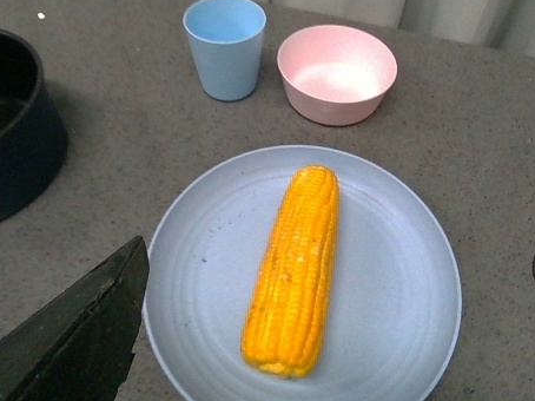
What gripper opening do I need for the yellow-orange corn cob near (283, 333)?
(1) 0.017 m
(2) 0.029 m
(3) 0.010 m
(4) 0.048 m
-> (4)
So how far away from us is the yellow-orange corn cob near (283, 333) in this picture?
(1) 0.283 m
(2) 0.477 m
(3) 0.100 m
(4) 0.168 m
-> (1)
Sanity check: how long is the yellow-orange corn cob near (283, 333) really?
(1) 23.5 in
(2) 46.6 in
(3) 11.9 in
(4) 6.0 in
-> (4)
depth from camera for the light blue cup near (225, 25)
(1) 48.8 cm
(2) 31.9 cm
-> (1)
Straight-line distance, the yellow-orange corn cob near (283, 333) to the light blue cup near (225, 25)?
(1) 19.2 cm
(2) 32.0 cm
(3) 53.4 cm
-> (2)
